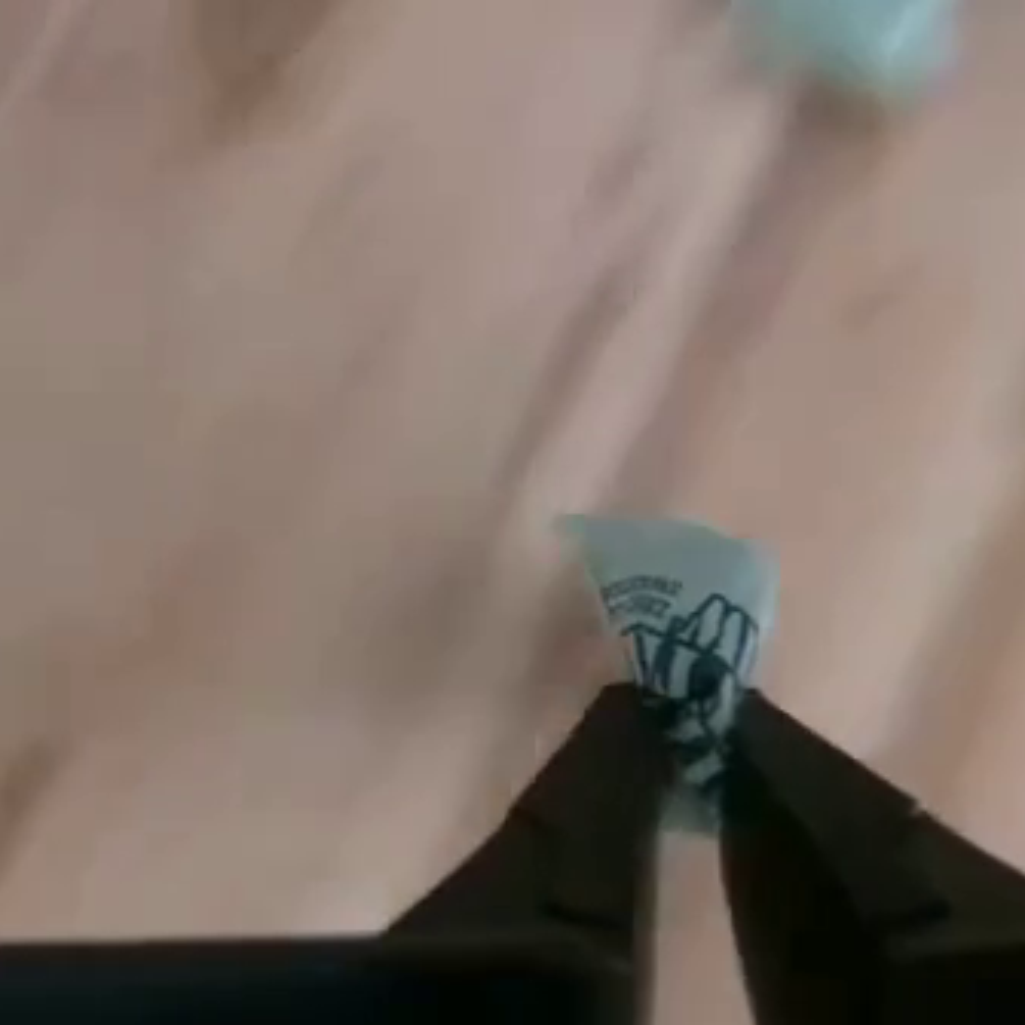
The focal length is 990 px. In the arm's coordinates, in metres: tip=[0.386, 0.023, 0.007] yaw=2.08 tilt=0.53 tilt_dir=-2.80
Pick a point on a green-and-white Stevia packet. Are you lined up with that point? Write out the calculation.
Green-and-white Stevia packet: at (689, 653)
Spot straight below the gripper: (672, 723)
Error right in the image ≈ -0.001 m
Error up in the image ≈ 0.008 m
Image right, in the arm's axes = (cos(yaw), sin(yaw)) = (cos(2.08), sin(2.08)) = (-0.487, 0.873)
Image up, in the arm's axes = (-sin(yaw), cos(yaw)) = (-0.873, -0.487)
Move = error right * image right + error up * image up = -0.001 * (-0.487, 0.873) + 0.008 * (-0.873, -0.487) = (-0.006, -0.005) m
New position = tip + move = (0.386, 0.023) + (-0.006, -0.005) = (0.380, 0.018) m
Distance to move = sqrt((-0.006)^2 + (-0.005)^2) = 0.008 m
Lined up (within 0.02 m)? 0.008 < 0.02, so yes
